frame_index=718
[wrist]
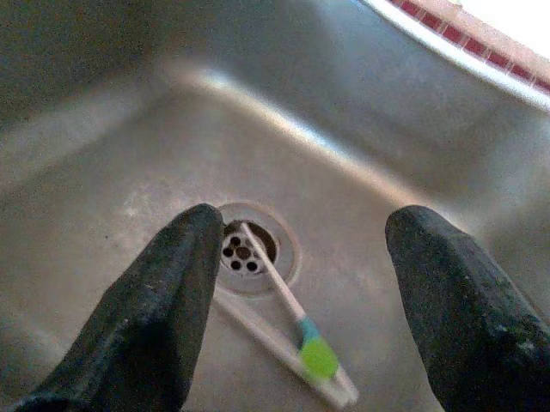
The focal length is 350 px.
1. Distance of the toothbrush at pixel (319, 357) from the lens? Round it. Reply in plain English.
The camera depth at the toothbrush at pixel (319, 357) is 24 centimeters.
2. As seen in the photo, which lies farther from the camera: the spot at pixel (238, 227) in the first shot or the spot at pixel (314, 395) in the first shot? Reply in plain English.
From the camera's viewpoint, the farther of the spot at pixel (238, 227) in the first shot and the spot at pixel (314, 395) in the first shot is the spot at pixel (238, 227) in the first shot.
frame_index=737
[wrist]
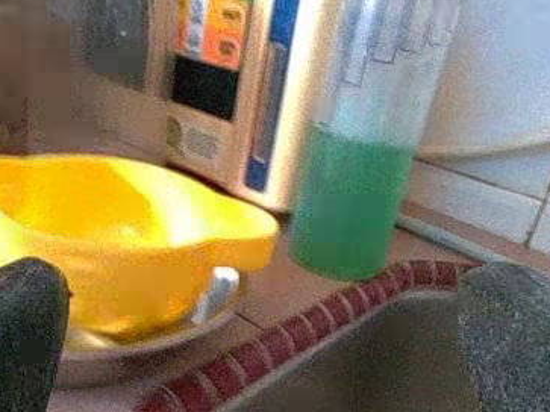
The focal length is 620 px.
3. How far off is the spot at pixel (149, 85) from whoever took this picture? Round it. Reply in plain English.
In this image, the depth of the spot at pixel (149, 85) is roughly 40 centimeters.
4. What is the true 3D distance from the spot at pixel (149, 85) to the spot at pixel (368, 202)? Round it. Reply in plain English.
The segment joining the spot at pixel (149, 85) and the spot at pixel (368, 202) has a length of 16 centimeters.
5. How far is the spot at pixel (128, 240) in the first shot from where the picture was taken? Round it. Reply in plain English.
The depth of the spot at pixel (128, 240) in the first shot is 26 centimeters.
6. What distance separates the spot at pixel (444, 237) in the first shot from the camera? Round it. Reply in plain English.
The depth of the spot at pixel (444, 237) in the first shot is 8 centimeters.
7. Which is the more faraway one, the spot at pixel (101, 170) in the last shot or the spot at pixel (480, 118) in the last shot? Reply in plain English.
Between the spot at pixel (101, 170) in the last shot and the spot at pixel (480, 118) in the last shot, the one lying at greater depth is the spot at pixel (480, 118) in the last shot.
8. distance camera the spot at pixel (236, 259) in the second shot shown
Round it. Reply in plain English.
Along the camera's viewing axis, the spot at pixel (236, 259) in the second shot shown is 26 centimeters out.
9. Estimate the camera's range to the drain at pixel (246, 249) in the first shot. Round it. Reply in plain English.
Relative to the camera, the drain at pixel (246, 249) in the first shot sits at a depth of 28 centimeters.
